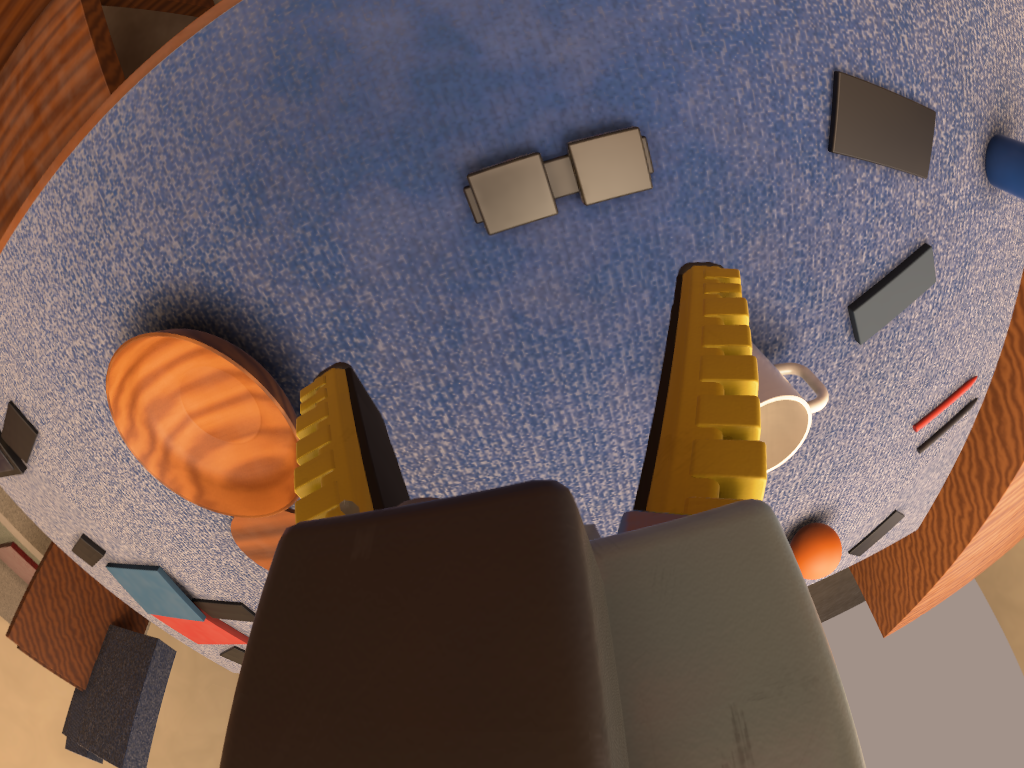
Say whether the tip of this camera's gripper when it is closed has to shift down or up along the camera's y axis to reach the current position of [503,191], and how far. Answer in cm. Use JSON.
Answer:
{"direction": "up", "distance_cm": 11.3}

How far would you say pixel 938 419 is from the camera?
1.505ft

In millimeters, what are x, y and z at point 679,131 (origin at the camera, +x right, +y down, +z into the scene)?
(116, -175, 259)

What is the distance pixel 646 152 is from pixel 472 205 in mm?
125

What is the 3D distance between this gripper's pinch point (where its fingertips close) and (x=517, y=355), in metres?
0.218

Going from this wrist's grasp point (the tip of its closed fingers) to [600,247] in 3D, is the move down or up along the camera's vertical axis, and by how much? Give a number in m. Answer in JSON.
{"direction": "up", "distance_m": 0.088}

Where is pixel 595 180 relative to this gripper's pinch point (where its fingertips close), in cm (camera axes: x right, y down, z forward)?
(5.3, -12.2, 12.4)

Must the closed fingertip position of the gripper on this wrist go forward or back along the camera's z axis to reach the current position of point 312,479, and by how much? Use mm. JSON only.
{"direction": "back", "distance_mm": 46}

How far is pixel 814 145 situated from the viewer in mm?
257

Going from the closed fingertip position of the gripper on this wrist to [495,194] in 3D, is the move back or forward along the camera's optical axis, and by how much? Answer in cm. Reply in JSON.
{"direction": "forward", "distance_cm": 12.7}

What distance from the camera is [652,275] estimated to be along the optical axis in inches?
12.74

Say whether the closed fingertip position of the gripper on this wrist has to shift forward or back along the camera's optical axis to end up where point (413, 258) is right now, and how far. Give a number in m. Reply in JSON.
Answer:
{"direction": "forward", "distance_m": 0.165}

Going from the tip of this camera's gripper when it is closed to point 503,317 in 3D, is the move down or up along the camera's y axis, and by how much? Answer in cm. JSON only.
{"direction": "up", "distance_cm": 4.0}

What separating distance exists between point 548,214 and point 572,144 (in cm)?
5.0

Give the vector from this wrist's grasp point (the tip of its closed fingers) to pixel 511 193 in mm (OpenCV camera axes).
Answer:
(-2, -112, 127)

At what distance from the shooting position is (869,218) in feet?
0.953

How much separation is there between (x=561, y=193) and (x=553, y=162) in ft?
0.073

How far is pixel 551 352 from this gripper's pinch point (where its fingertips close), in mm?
220

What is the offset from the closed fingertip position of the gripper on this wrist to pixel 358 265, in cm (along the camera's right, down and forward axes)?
(-11.5, -7.6, 16.4)

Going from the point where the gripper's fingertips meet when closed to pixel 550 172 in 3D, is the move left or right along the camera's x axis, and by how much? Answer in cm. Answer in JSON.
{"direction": "right", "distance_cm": 2.4}
